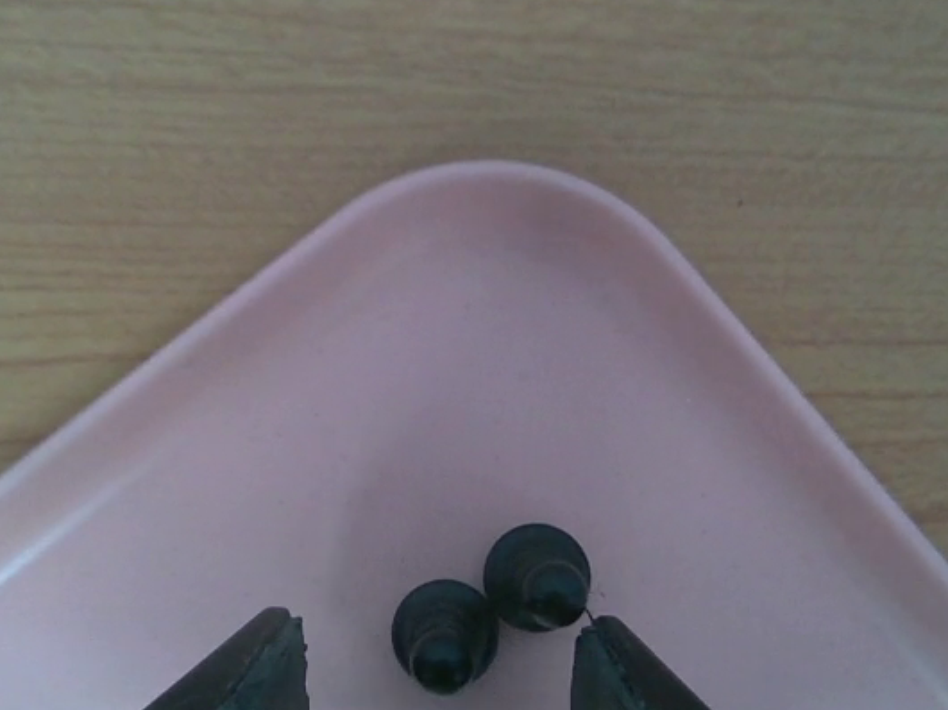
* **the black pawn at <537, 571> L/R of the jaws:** Right
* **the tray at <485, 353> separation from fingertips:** 5 cm
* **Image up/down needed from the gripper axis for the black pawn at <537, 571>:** Up
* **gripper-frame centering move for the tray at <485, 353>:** Right by 1 cm, up by 3 cm
